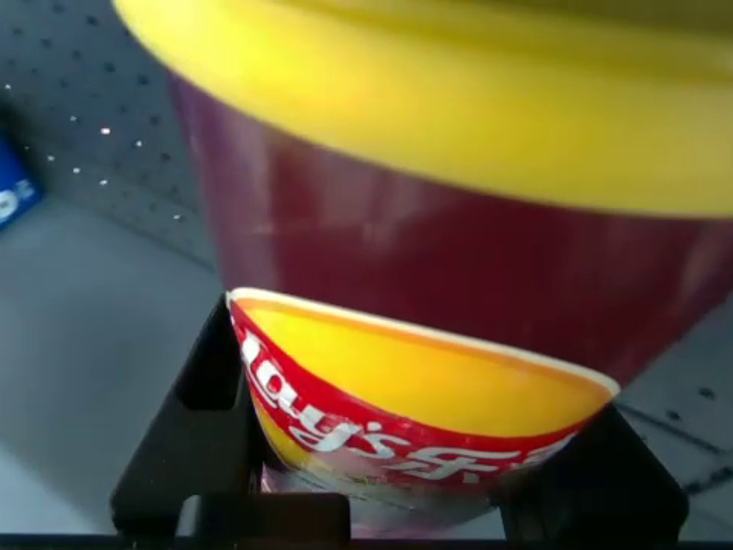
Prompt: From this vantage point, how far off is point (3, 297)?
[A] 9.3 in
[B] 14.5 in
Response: B

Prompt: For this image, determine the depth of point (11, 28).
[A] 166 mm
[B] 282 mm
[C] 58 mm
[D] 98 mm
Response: B

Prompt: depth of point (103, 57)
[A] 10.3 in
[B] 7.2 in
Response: A

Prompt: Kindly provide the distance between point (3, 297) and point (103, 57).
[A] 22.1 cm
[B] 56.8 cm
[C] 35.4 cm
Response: A

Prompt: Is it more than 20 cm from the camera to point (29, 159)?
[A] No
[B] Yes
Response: B

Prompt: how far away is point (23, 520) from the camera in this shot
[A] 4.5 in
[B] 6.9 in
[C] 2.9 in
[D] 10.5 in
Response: D

